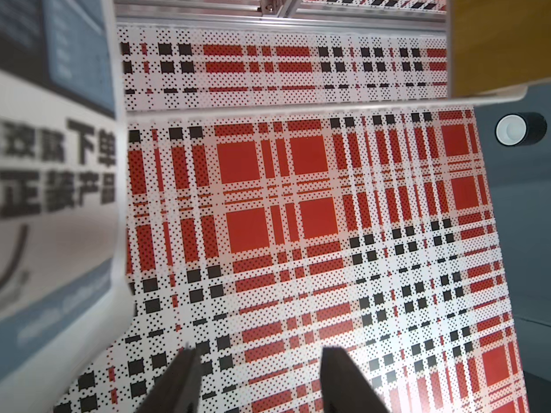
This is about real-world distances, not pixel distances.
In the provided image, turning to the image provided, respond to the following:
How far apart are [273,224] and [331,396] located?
1.497 feet

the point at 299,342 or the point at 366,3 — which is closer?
the point at 299,342

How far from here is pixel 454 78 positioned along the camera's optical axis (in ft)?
0.69

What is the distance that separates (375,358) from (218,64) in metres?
0.59

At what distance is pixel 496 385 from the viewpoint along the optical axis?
68.4 cm

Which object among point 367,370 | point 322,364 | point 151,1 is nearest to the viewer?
point 322,364

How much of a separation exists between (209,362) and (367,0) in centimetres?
68.0

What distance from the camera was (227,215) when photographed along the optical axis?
1.679ft

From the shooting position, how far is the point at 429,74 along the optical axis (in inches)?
27.07

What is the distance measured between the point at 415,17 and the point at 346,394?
76.6 cm

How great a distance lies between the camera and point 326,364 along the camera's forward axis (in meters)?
0.09

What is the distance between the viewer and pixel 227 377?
49.5 cm

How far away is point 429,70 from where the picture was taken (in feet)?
2.26

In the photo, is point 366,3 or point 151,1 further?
point 366,3

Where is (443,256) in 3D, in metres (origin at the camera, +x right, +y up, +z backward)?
(0.354, -0.098, -0.661)

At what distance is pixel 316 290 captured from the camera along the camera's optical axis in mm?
558

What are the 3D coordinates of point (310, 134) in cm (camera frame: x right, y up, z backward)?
(6.5, 13.0, -57.7)

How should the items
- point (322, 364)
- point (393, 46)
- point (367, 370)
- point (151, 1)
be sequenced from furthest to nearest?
point (393, 46) > point (367, 370) > point (151, 1) > point (322, 364)

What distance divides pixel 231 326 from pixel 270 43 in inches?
19.12

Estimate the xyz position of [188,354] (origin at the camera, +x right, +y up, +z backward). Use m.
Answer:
(-0.026, -0.041, -0.090)

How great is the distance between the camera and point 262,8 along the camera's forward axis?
527 millimetres

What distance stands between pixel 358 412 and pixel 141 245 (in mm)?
456

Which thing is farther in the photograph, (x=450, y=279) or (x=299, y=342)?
(x=450, y=279)
